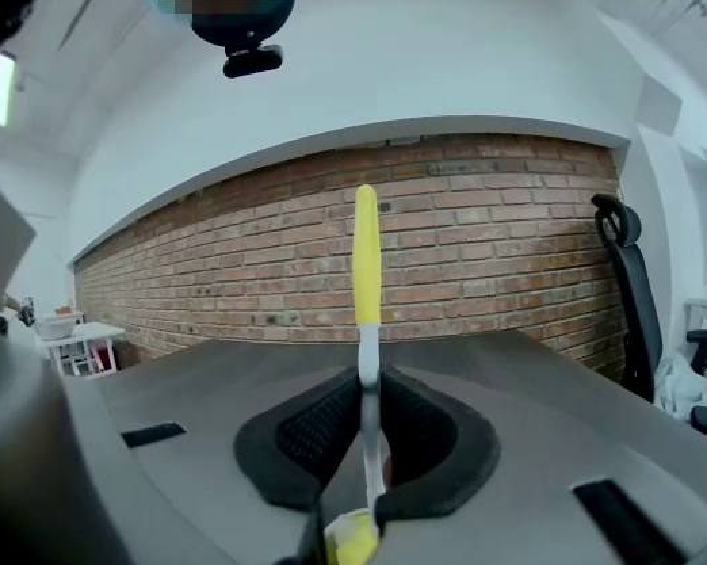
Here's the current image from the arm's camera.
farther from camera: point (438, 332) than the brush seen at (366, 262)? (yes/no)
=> Yes
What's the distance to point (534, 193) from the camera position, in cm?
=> About 51.2 cm
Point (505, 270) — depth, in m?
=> About 0.558 m
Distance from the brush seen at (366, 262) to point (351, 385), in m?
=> About 0.065 m
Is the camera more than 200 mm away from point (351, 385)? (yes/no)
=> No
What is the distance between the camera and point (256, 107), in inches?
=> About 22.5 in
